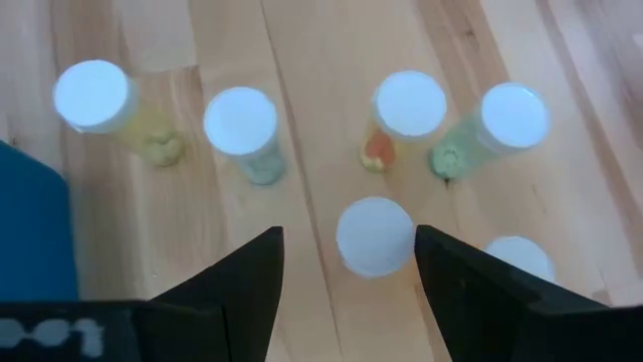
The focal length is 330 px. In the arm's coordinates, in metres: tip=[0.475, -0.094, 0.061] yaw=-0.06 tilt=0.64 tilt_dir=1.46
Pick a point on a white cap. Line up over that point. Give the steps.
White cap: pixel (376, 231)
Spot straight below the gripper: (353, 241)
Gap right in the image ~ 0.008 m
Gap up in the image ~ 0.002 m
Image right, in the arm's axes = (cos(yaw), sin(yaw)) = (cos(-0.06), sin(-0.06)) = (0.998, -0.060)
Image up, in the arm's axes = (-sin(yaw), cos(yaw)) = (0.060, 0.998)
Move = gap right * image right + gap up * image up = 0.008 * (0.998, -0.060) + 0.002 * (0.060, 0.998) = (0.008, 0.002) m
Goal = tip + move = (0.475, -0.094) + (0.008, 0.002) = (0.483, -0.092) m
Length of the move = sqrt(0.008**2 + 0.002**2) = 0.008 m
Lined up already (within 0.02 m)? 0.008 < 0.02, so yes
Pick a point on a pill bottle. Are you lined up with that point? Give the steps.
Pill bottle: pixel (98, 105)
Spot straight below the gripper: (353, 241)
Gap right in the image ~ -0.093 m
Gap up in the image ~ 0.050 m
Image right, in the arm's axes = (cos(yaw), sin(yaw)) = (cos(-0.06), sin(-0.06)) = (0.998, -0.060)
Image up, in the arm's axes = (-sin(yaw), cos(yaw)) = (0.060, 0.998)
Move = gap right * image right + gap up * image up = -0.093 * (0.998, -0.060) + 0.050 * (0.060, 0.998) = (-0.090, 0.055) m
Goal = tip + move = (0.475, -0.094) + (-0.090, 0.055) = (0.385, -0.039) m
Length of the move = sqrt((-0.090)**2 + 0.055**2) = 0.105 m
Lined up (within 0.02 m)? 0.105 >= 0.02, so no
